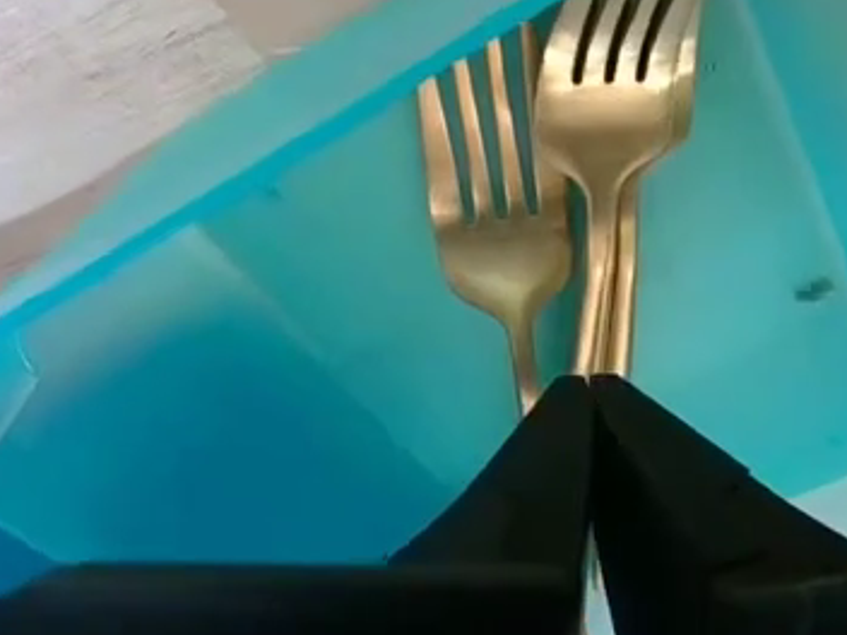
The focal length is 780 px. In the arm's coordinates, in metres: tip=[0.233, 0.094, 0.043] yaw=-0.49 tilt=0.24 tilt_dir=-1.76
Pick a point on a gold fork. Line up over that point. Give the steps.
Gold fork: pixel (506, 241)
Going straight down, the gripper lands at: (546, 238)
Offset right in the picture ≈ -0.007 m
Offset up in the picture ≈ -0.002 m
Picture right, in the arm's axes = (cos(yaw), sin(yaw)) = (cos(-0.49), sin(-0.49)) = (0.882, -0.471)
Picture up, in the arm's axes = (-sin(yaw), cos(yaw)) = (0.471, 0.882)
Move = offset right × picture right + offset up × picture up = -0.007 × (0.882, -0.471) + (-0.002) × (0.471, 0.882) = (-0.007, 0.002) m
New position = tip + move = (0.233, 0.094) + (-0.007, 0.002) = (0.226, 0.096) m
Length of the move = √((-0.007)² + 0.002²) = 0.007 m
Lined up before moving (within 0.02 m)? 0.007 < 0.02, so yes
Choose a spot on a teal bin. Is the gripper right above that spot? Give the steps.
Teal bin: pixel (222, 395)
Going straight down, the gripper lands at: (546, 238)
Offset right in the picture ≈ -0.065 m
Offset up in the picture ≈ -0.030 m
Picture right, in the arm's axes = (cos(yaw), sin(yaw)) = (cos(-0.49), sin(-0.49)) = (0.882, -0.471)
Picture up, in the arm's axes = (-sin(yaw), cos(yaw)) = (0.471, 0.882)
Move = offset right × picture right + offset up × picture up = -0.065 × (0.882, -0.471) + (-0.030) × (0.471, 0.882) = (-0.071, 0.004) m
New position = tip + move = (0.233, 0.094) + (-0.071, 0.004) = (0.162, 0.098) m
Length of the move = √((-0.071)² + 0.004²) = 0.071 m
Lined up (within 0.02 m)? 0.071 ≥ 0.02, so no
